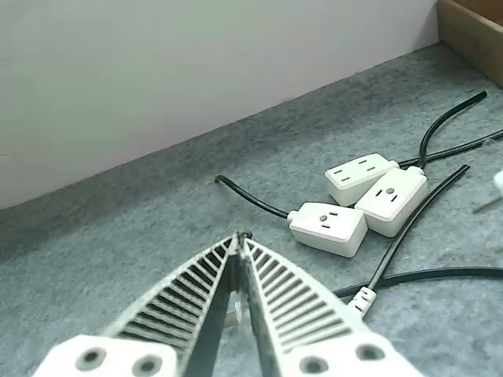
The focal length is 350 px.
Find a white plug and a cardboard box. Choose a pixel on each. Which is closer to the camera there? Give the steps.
White plug: at (350, 180), depth ≈ 26.6 cm
Cardboard box: at (470, 27), depth ≈ 34.2 cm
Compare the depths: 26.6 < 34.2
Answer: white plug
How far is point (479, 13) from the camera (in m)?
0.40
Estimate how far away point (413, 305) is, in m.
0.20
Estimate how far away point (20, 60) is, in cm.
39.8
